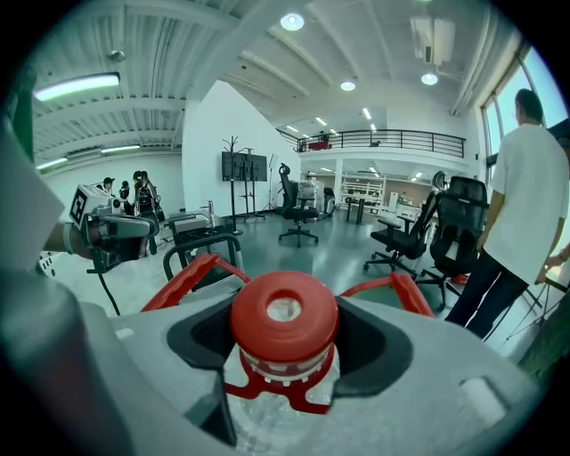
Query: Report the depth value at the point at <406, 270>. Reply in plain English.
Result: From the lens, the point at <406, 270> is about 122.7 centimeters away.
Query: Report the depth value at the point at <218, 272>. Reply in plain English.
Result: From the lens, the point at <218, 272> is about 126.3 centimeters away.
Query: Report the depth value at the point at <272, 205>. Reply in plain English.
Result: From the lens, the point at <272, 205> is about 413.9 centimeters away.
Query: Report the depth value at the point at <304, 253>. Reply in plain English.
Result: From the lens, the point at <304, 253> is about 184.8 centimeters away.
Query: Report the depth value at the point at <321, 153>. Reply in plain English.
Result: From the lens, the point at <321, 153> is about 543.5 centimeters away.
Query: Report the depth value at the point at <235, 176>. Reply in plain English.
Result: From the lens, the point at <235, 176> is about 299.1 centimeters away.
